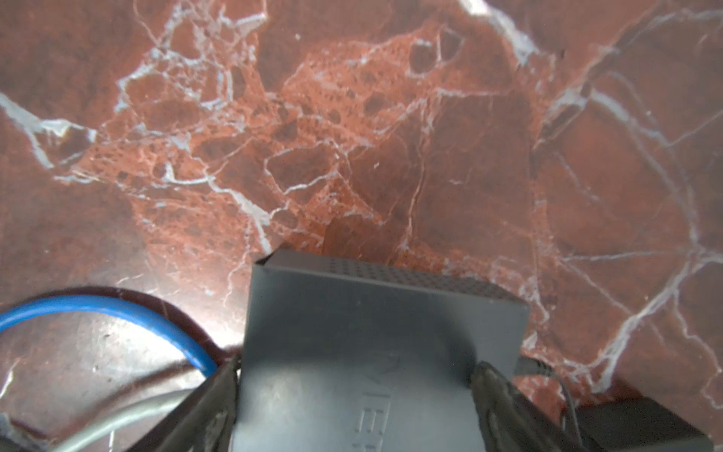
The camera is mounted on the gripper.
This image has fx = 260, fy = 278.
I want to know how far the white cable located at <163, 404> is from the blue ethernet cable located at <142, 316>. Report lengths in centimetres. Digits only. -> 3.4
